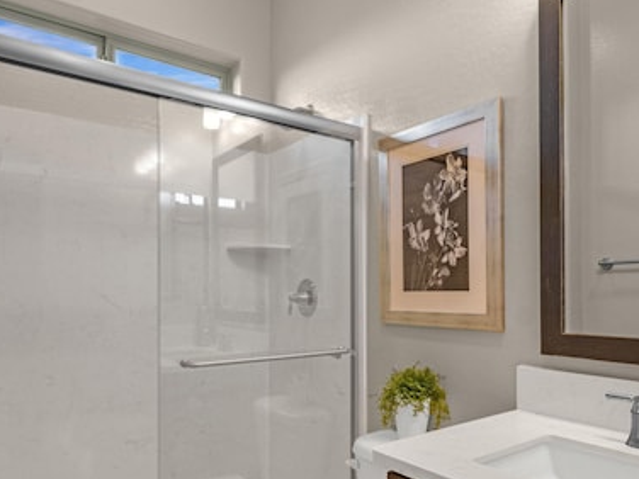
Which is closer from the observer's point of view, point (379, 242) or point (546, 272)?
point (546, 272)

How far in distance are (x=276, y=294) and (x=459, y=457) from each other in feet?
3.58

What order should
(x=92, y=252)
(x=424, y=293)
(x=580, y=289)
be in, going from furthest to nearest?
1. (x=92, y=252)
2. (x=424, y=293)
3. (x=580, y=289)

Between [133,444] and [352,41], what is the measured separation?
6.00 feet

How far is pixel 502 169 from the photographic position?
4.94 feet

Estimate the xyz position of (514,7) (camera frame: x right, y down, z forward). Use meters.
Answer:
(0.55, -0.65, 1.51)

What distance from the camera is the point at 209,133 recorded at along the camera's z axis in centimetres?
185

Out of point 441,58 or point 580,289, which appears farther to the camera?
point 441,58

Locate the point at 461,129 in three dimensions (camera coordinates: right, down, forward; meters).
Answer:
(0.44, -0.34, 1.64)

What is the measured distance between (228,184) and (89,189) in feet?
2.08

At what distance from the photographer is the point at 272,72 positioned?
2.69 metres

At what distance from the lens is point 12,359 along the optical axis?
196 centimetres

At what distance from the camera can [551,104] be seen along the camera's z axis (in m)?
1.36

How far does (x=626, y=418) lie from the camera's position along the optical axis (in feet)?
3.66

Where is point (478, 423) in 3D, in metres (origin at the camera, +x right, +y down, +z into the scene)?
(0.38, 0.44, 1.21)

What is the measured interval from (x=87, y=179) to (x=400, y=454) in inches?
66.7

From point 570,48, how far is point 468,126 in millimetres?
357

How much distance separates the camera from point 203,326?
1.81 meters

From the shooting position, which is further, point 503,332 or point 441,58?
point 441,58

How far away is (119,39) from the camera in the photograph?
2.40m

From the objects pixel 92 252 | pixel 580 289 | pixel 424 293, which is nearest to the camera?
pixel 580 289

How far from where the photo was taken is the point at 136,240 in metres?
2.22

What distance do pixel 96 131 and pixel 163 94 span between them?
24.6 inches
